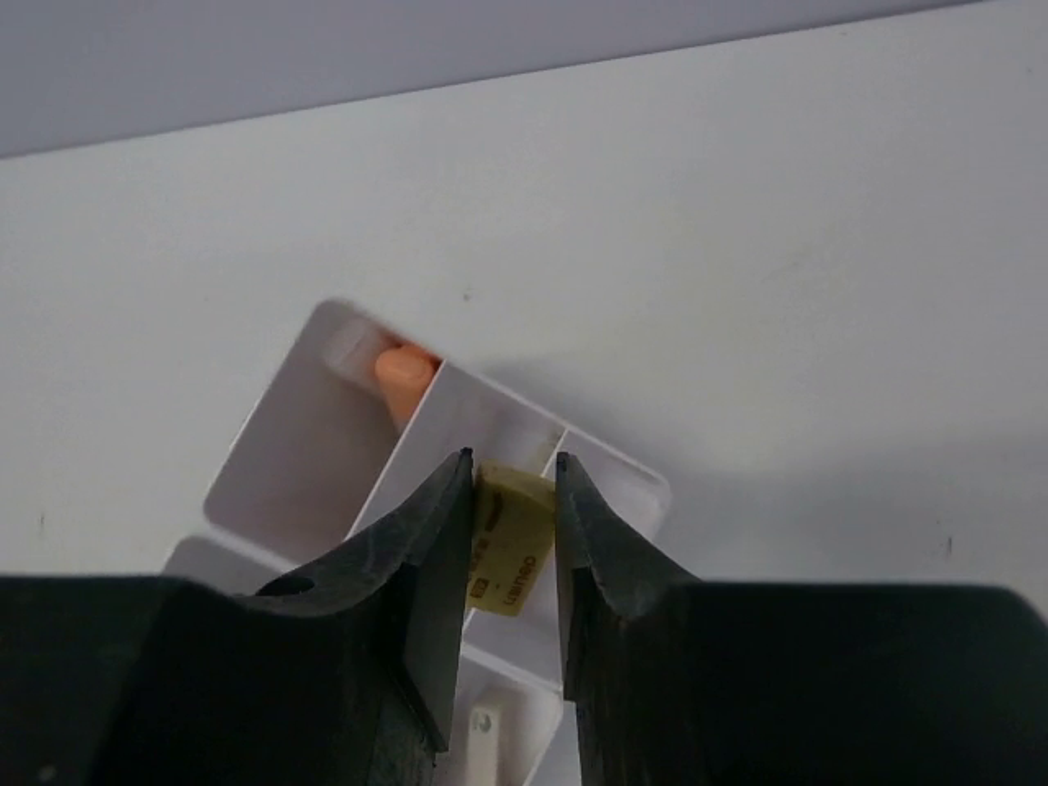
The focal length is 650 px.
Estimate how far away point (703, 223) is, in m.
0.361
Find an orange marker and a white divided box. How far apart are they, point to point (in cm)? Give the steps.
Orange marker: pixel (405, 372), depth ≈ 24.6 cm
White divided box: pixel (318, 465), depth ≈ 26.8 cm
Offset across the image ≈ 5.6 cm
Depth offset = 26.8 − 24.6 = 2.2 cm
Total distance = √(offset across the image² + depth offset²) = √(5.6² + 2.2²) = 6.0 cm
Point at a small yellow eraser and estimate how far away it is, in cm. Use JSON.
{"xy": [514, 500], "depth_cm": 13.7}
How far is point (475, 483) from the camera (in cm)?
13.9
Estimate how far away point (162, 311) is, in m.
0.410
